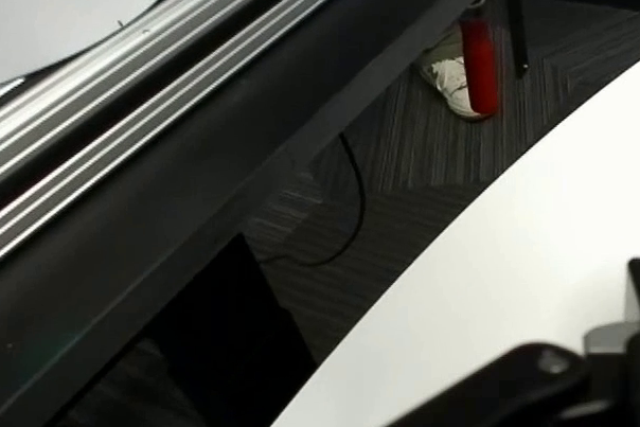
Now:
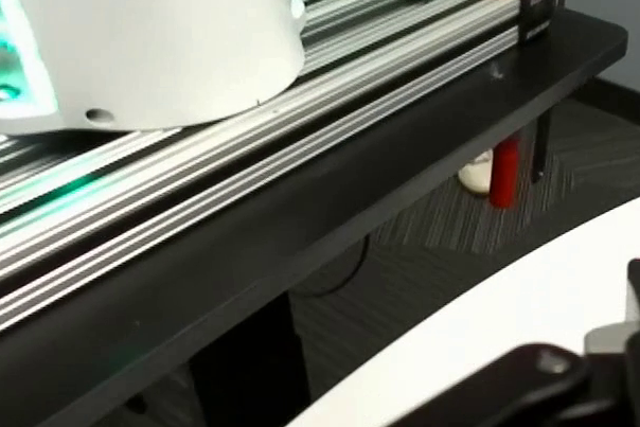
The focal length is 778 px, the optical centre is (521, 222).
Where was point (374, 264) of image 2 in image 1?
[383, 214]
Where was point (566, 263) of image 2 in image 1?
[572, 151]
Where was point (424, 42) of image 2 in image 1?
out of view
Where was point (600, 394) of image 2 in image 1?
on the gripper
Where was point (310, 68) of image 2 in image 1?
out of view
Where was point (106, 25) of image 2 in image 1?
out of view
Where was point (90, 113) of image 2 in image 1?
out of view
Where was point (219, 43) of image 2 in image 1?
out of view
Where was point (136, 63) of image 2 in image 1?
out of view
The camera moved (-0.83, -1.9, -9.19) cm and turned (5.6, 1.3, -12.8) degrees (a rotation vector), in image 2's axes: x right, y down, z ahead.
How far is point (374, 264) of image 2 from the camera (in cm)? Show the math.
Match in image 1: (383, 214)
Lens distortion: small
Corrected for the turn = (383, 214) rotated by (-5.6, -1.3, 12.8) degrees = (361, 257)
Disparity in x = 361 - 374 = -13 px
Pixels from centre = 361 - 521 = -160 px
Depth = (focal length · move right - pixels from centre · move ahead) / disparity = (778 · (-0.83) - (-160) · (-9.19)) / (-13) = (-645.74 - 1470.4) / (-13) = -2116.14 / (-13) = 162.8 cm
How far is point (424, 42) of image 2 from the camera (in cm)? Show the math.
Match in image 1: out of view, so can't triangulate
Estimated depth ≈ 47.0 cm
